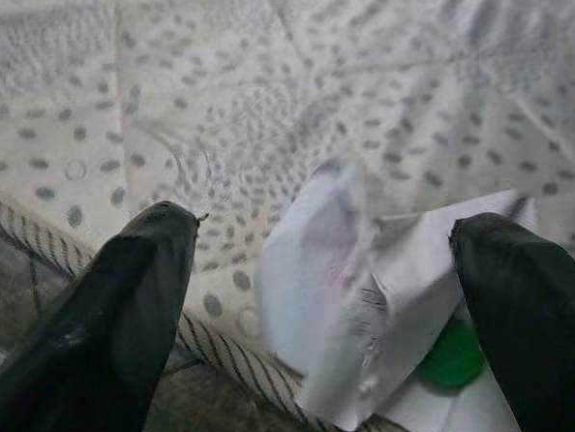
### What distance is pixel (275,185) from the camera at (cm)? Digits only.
15.5

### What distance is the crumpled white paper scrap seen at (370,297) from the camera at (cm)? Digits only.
9.7

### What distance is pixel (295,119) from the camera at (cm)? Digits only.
18.0

